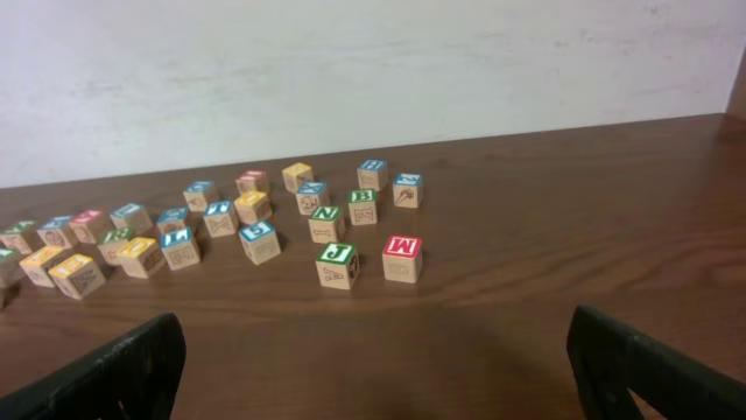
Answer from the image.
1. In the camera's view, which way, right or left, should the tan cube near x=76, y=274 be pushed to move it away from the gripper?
left
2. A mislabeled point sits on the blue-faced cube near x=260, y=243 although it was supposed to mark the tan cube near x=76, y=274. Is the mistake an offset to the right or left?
right
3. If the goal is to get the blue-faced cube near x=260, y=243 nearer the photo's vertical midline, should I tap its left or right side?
left
